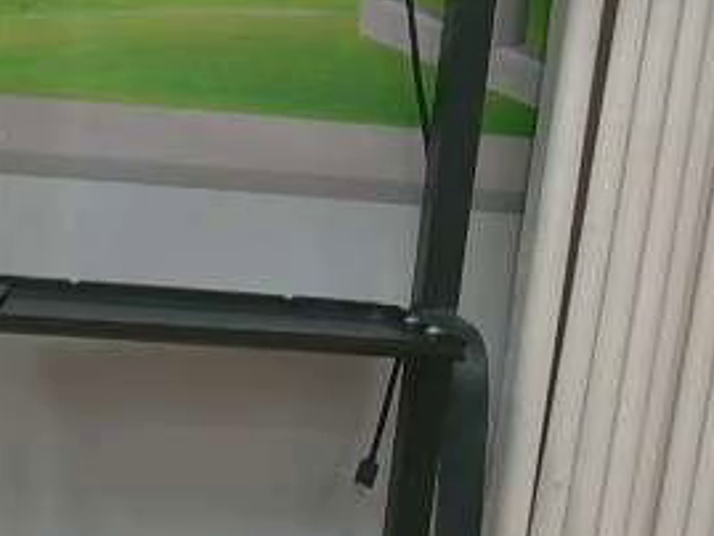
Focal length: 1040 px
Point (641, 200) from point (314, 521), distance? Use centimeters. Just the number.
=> 51
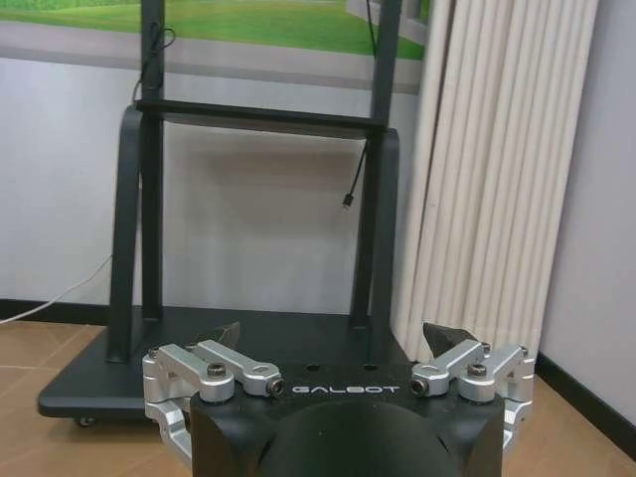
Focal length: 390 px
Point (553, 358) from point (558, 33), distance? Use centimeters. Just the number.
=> 77
